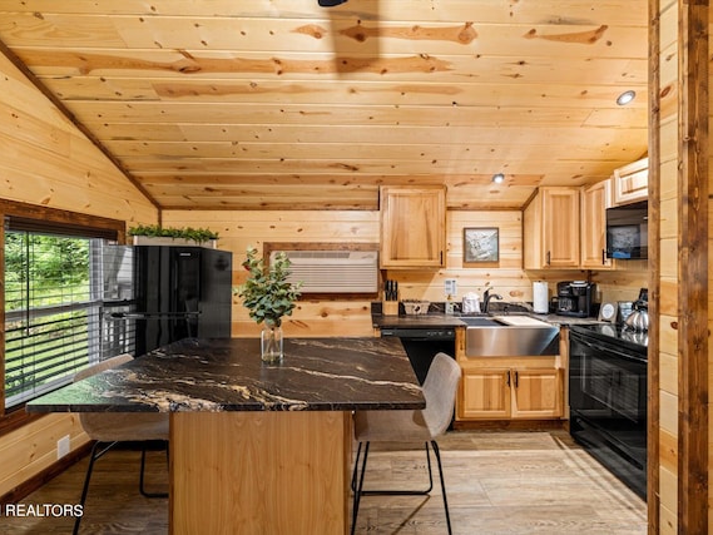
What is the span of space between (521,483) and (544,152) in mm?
2353

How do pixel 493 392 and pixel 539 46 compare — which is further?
pixel 493 392

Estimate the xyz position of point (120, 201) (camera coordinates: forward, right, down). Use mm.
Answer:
(3278, -1899, -538)

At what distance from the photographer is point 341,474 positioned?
5.07 feet

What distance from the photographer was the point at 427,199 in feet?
11.3

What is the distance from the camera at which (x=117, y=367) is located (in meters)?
1.80

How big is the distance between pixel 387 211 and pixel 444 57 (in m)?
1.41

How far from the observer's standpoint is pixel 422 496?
2320 millimetres

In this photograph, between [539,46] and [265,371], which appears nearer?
[265,371]

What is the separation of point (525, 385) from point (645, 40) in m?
2.42

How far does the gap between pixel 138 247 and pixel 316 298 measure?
62.4 inches

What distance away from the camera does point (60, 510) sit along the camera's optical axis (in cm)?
227

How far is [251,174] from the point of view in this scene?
3341 mm

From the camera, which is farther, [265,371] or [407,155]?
[407,155]

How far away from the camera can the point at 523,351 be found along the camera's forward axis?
3114 millimetres

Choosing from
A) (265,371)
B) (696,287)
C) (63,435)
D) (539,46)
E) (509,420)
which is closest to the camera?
(696,287)

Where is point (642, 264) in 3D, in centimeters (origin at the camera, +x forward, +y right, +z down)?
(306, 226, -2)

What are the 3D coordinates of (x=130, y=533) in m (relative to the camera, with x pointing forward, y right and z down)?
(2.06, -1.15, 1.35)

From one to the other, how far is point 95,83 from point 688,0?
115 inches

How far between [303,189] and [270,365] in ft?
6.82

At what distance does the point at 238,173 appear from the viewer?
3332 millimetres

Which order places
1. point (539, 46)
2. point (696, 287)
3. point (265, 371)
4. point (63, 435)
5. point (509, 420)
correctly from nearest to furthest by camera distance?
point (696, 287) < point (265, 371) < point (539, 46) < point (63, 435) < point (509, 420)

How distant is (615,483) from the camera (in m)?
2.44
